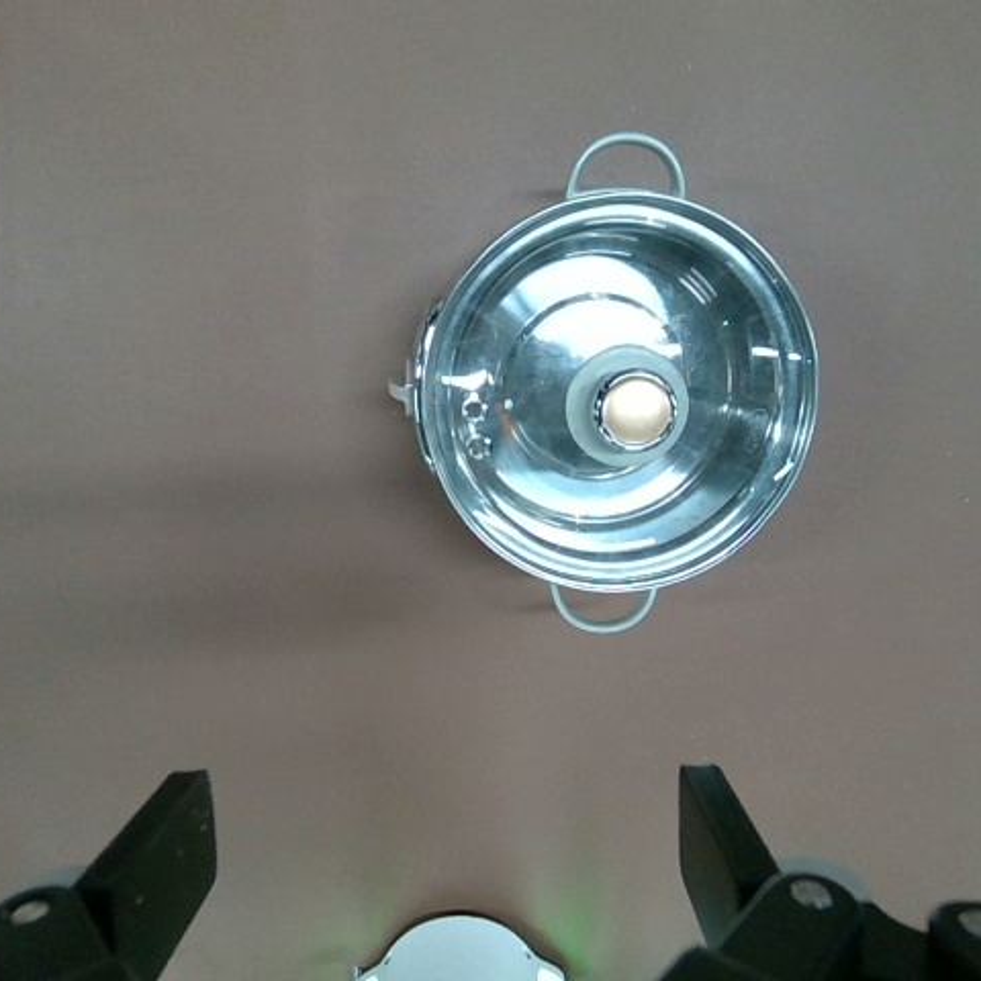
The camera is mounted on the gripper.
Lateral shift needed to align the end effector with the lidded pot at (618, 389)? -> 0.077 m to the right
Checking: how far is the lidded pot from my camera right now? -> about 0.428 m
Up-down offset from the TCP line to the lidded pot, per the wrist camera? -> 0.085 m up
